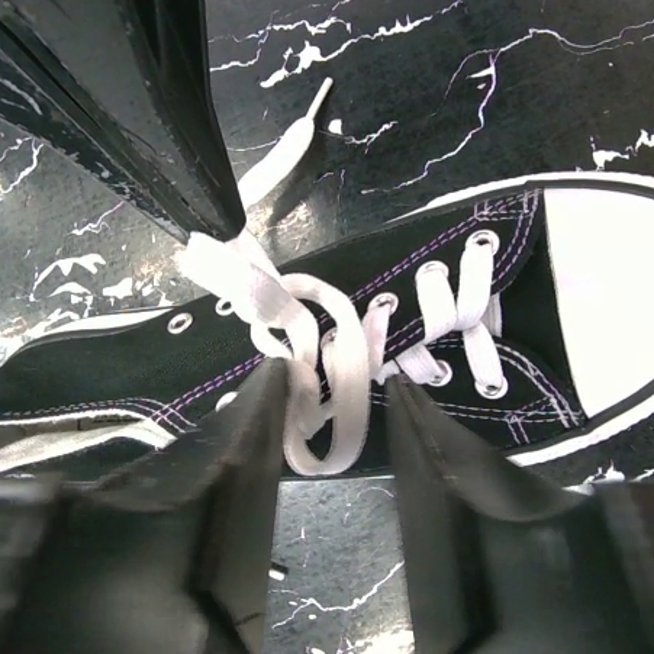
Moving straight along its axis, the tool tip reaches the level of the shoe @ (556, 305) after 0.023 m.
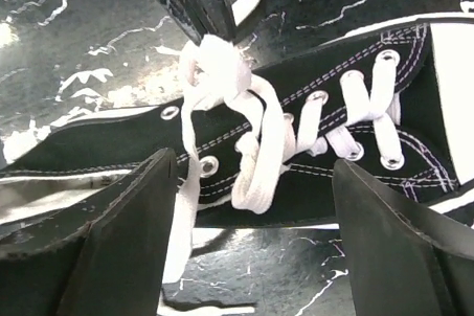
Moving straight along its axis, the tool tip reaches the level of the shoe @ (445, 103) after 0.027 m.
